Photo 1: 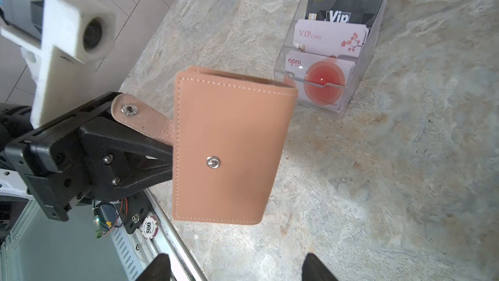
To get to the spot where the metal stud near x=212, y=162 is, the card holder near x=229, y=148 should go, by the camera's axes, 1.1 cm to the left, 0.9 cm down and 0.3 cm forward.
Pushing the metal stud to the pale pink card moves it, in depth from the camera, farther
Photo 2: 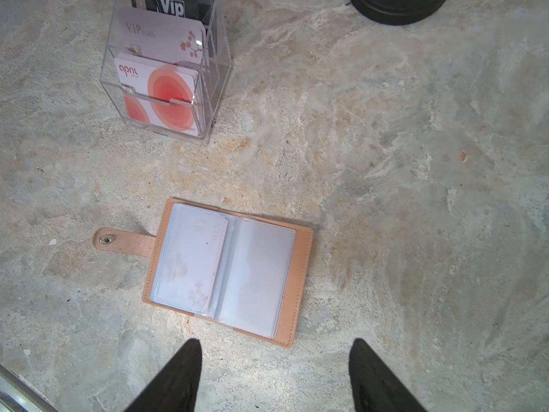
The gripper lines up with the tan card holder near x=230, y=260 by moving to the left.
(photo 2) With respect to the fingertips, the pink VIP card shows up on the left side of the frame.
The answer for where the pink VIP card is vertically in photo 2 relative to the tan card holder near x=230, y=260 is up.
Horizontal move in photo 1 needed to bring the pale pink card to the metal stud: left.
